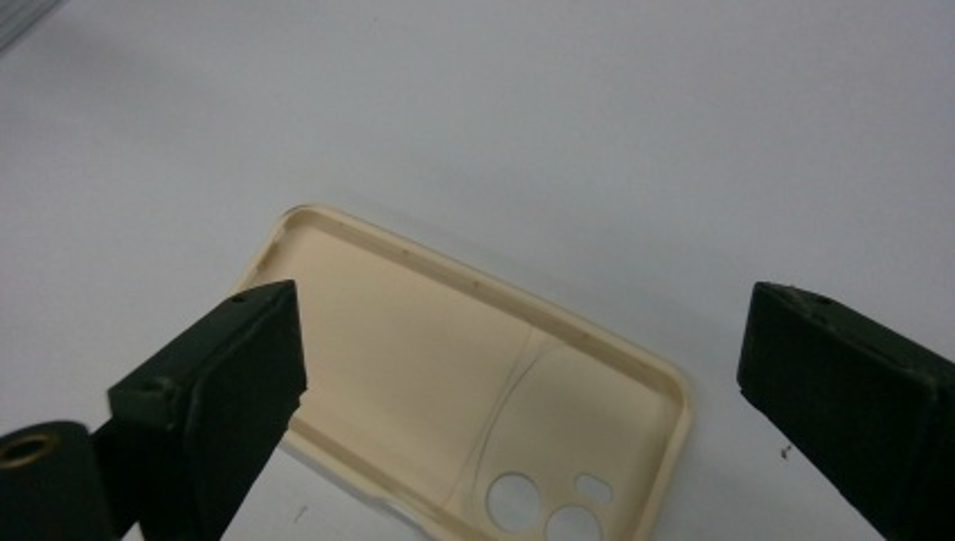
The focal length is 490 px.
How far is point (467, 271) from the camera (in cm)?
18.5
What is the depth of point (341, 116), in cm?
22.7
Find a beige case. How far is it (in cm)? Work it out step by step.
Location: (496, 420)
Edge pixels: (398, 508), (501, 282)
Size in pixels = sqrt((501 - 398)^2 + (508 - 282)^2) = 248 px
Real size ≈ 8.4 cm
Depth = focal length * real size / size in pixels = 490 * 8.4 / 248 = 16.6 cm
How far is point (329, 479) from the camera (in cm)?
16.7
